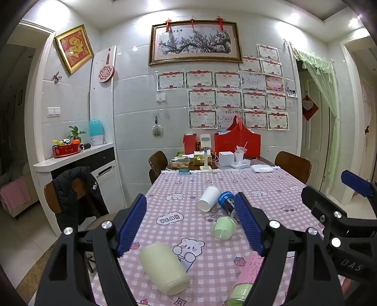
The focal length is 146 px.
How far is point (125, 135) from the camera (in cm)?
145.7
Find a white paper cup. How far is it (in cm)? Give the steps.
Position in the image: (208, 198)
Edge pixels: (201, 210), (217, 187)
Size in pixels = √((217 - 201)² + (210 - 187)²) = 28 px
Real size ≈ 10.6 cm
Distance from the camera = focal length · real size / size in pixels = 146 · 10.6 / 28 = 55.3 cm
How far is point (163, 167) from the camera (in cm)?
114.9
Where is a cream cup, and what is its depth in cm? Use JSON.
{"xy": [164, 268], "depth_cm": 21.1}
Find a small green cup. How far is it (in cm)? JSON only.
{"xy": [224, 227], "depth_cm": 34.8}
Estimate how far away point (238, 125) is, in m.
1.162
